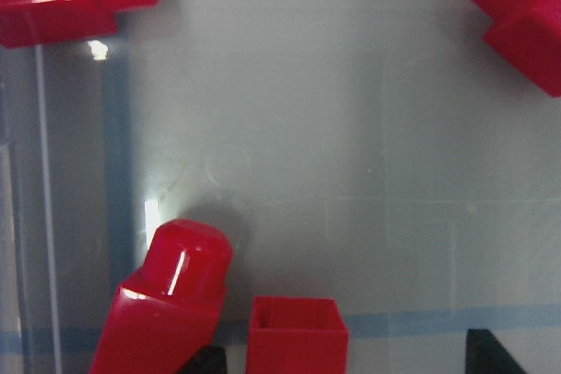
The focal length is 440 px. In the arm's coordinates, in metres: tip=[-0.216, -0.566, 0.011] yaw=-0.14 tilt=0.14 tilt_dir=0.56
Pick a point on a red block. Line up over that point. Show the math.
Red block: pixel (293, 355)
Spot straight below the gripper: (339, 343)
Error right in the image ≈ -0.019 m
Error up in the image ≈ 0.007 m (measured parallel to the ground, though from here the point appears below the landing spot)
Image right, in the arm's axes = (cos(yaw), sin(yaw)) = (cos(-0.14), sin(-0.14)) = (0.990, -0.140)
Image up, in the arm's axes = (-sin(yaw), cos(yaw)) = (0.140, 0.990)
Move = error right · image right + error up · image up = -0.019 · (0.990, -0.140) + 0.007 · (0.140, 0.990) = (-0.018, 0.010) m
Target = tip + move = (-0.216, -0.566) + (-0.018, 0.010) = (-0.234, -0.556) m
Distance to move = √((-0.018)² + 0.010²) = 0.021 m
Lined up already (within 0.02 m)? 0.021 ≥ 0.02, so no
